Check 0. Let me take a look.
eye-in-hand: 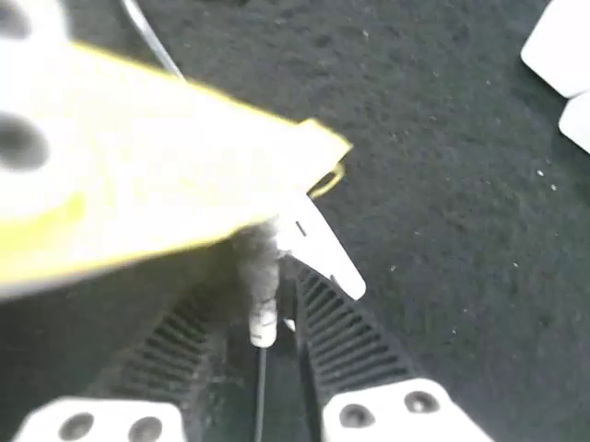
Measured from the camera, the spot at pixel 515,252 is 18 cm away.
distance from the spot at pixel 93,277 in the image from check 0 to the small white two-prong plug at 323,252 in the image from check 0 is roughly 8 cm
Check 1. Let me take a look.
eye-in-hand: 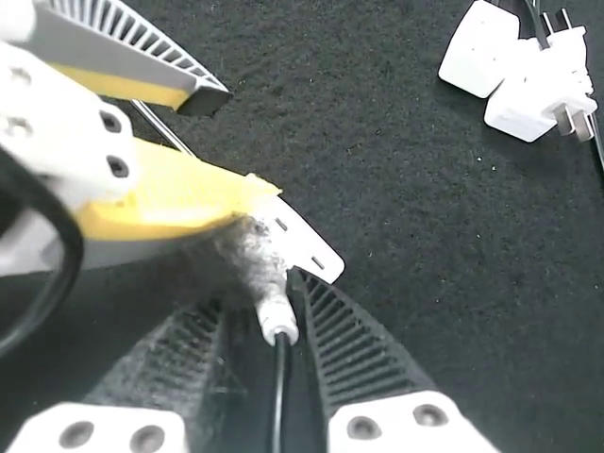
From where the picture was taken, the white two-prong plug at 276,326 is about 12 cm away.
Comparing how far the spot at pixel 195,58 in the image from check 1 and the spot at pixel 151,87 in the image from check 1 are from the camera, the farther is the spot at pixel 195,58 in the image from check 1.
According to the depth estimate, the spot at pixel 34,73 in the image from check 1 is 7 cm from the camera.
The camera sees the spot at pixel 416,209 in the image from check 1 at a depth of 21 cm.
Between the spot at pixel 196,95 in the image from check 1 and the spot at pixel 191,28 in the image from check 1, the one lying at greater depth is the spot at pixel 191,28 in the image from check 1.
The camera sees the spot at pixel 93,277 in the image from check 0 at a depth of 15 cm.
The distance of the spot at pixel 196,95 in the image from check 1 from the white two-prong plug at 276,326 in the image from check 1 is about 7 cm.
